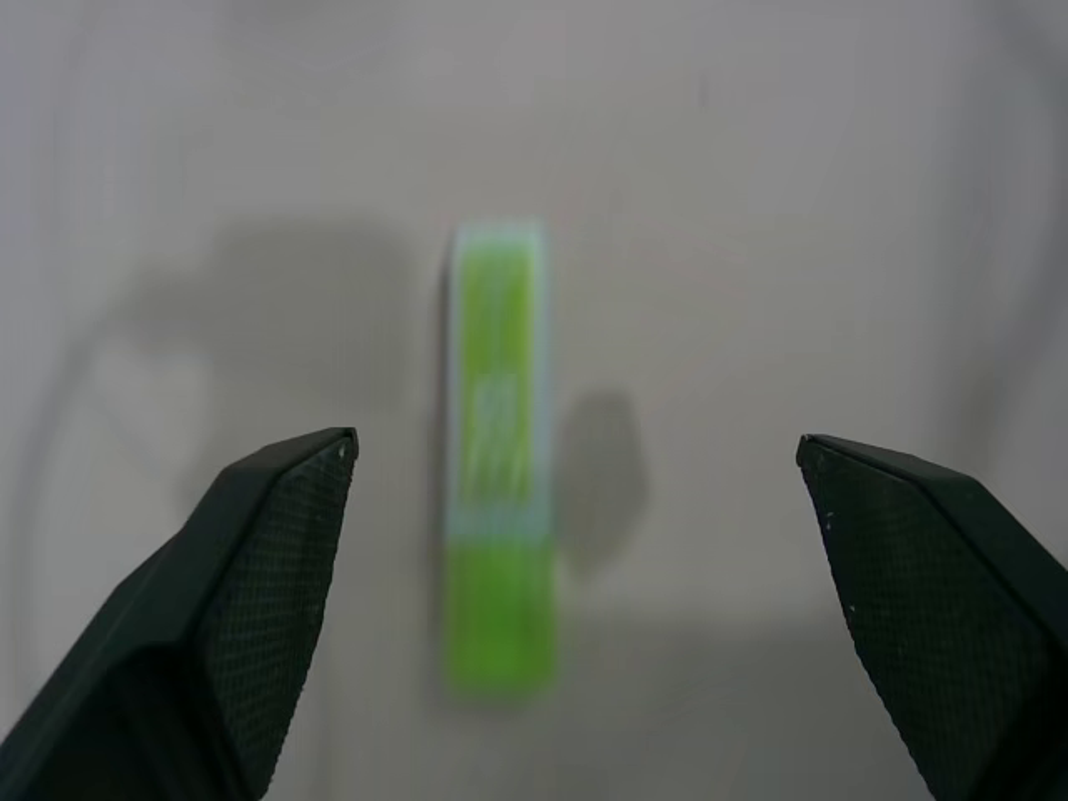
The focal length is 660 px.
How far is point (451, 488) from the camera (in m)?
0.161
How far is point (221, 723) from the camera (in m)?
0.061
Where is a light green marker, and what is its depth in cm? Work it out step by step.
Pixel: (498, 549)
Edges: (443, 460), (550, 459)
Span in the image = sqrt((550 - 443)^2 + (460 - 459)^2) = 107 px
Actual span ≈ 2.6 cm
Distance = focal length * actual span / span in the image = 660 * 2.6 / 107 = 16.0 cm
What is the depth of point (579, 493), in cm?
15.8
